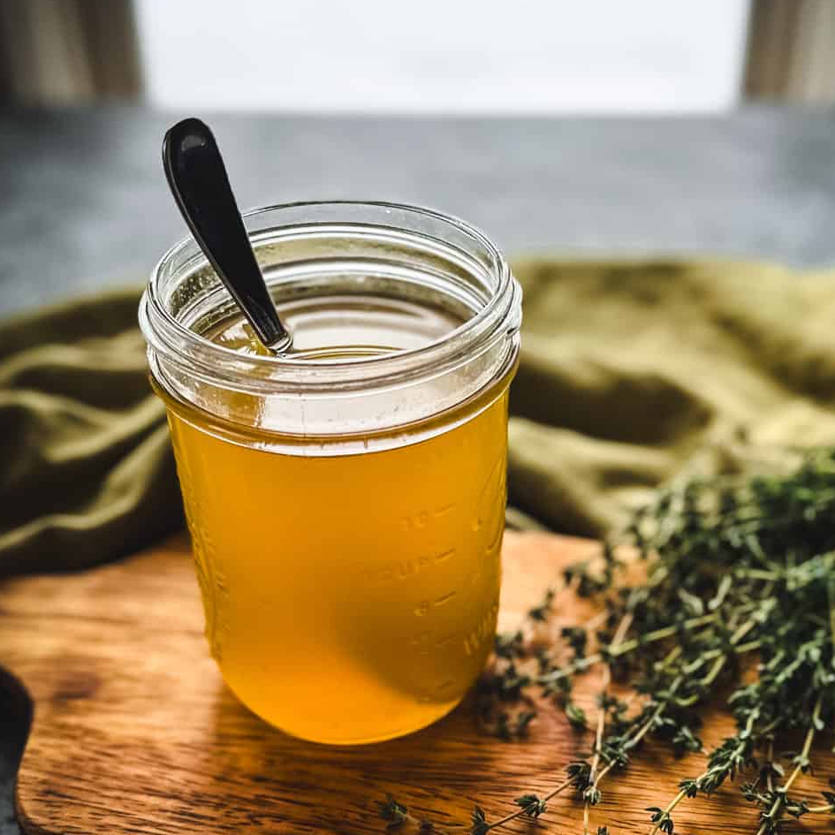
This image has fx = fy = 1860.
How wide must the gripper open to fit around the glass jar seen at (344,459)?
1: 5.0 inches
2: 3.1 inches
2
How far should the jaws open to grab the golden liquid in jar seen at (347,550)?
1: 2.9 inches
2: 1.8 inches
1
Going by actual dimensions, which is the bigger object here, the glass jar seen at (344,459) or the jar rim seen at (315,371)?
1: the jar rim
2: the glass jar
2
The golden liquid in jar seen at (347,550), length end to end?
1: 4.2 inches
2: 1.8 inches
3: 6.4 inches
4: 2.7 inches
1
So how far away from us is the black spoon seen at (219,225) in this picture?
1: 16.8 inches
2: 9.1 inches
1
